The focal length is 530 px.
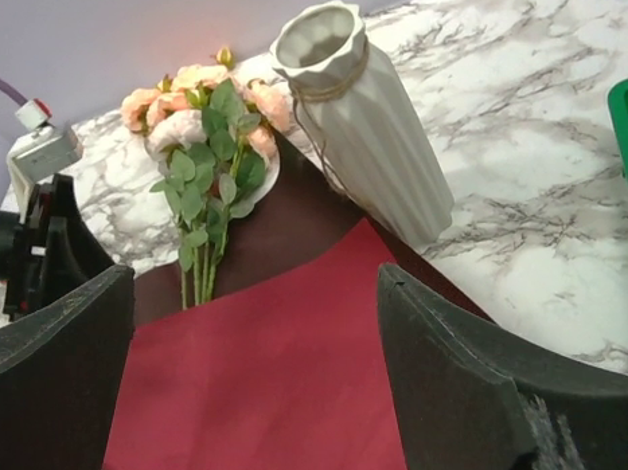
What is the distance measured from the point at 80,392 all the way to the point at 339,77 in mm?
288

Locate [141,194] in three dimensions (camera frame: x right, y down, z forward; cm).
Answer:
(-25.1, -6.0, 75.0)

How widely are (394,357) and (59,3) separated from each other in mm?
802

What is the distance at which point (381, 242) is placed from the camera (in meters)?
0.515

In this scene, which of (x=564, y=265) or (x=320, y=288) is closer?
(x=564, y=265)

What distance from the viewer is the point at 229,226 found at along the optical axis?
0.640 meters

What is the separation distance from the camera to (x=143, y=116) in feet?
2.538

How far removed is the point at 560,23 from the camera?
1.918 feet

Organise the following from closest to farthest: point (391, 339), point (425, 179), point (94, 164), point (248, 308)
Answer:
point (391, 339) → point (425, 179) → point (248, 308) → point (94, 164)

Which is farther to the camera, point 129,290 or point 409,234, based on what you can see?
point 409,234

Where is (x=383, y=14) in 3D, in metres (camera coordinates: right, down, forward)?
(0.096, -0.305, 0.720)

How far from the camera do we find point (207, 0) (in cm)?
72.2

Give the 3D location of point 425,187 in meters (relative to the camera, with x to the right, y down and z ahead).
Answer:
(0.095, -0.041, 0.459)

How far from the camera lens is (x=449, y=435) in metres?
0.091

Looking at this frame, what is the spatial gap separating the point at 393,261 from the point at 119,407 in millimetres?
341

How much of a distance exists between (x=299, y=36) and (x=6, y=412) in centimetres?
35.1

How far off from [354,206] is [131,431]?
33.7 cm

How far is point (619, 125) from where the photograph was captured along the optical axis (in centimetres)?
42.7

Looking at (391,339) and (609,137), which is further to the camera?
(609,137)

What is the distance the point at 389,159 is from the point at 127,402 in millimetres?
393

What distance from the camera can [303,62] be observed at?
1.270 feet

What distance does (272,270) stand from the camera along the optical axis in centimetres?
58.1

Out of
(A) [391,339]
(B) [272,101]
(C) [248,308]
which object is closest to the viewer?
(A) [391,339]
